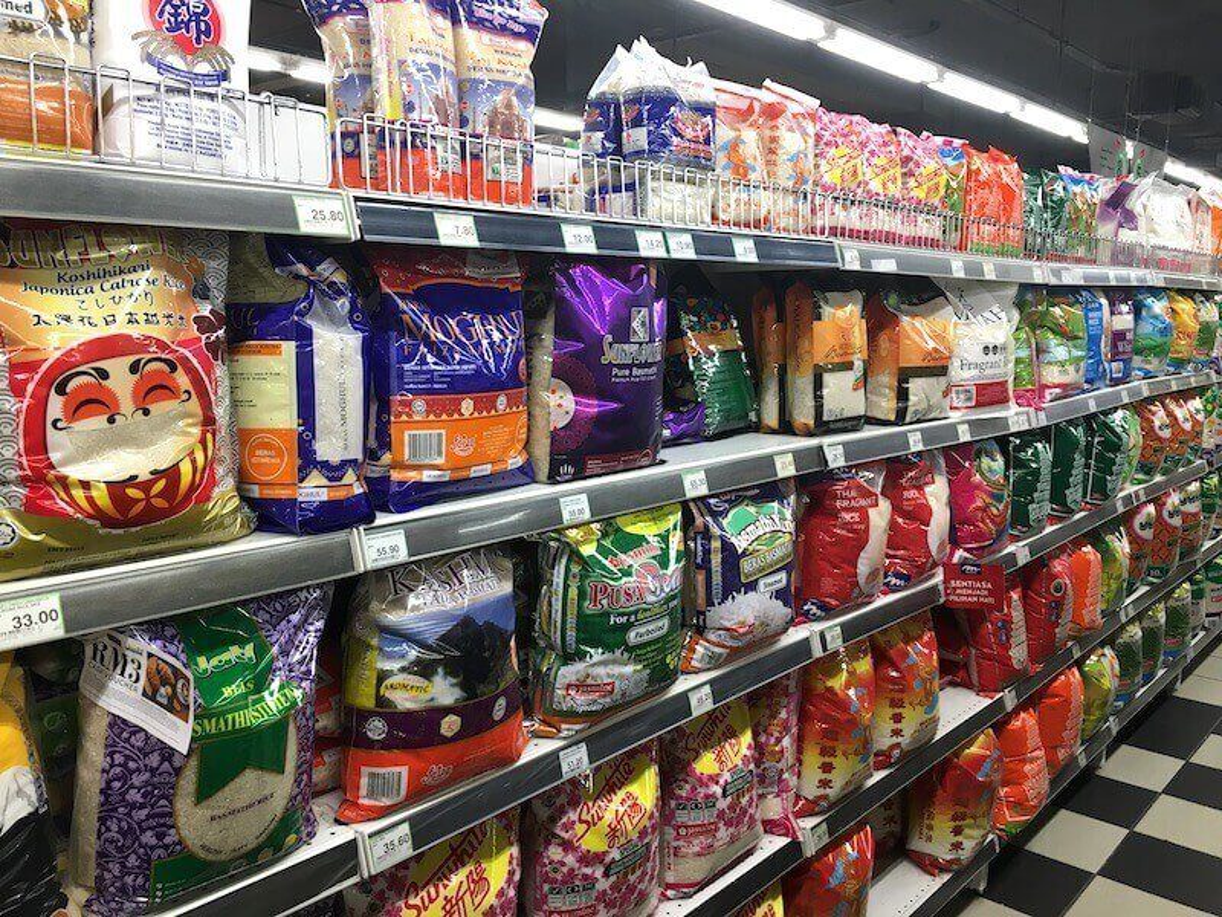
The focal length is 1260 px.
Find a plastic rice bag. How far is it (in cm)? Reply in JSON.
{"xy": [608, 615], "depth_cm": 205.6}
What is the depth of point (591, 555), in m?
2.050
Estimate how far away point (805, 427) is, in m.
2.643
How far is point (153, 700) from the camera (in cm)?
155.3
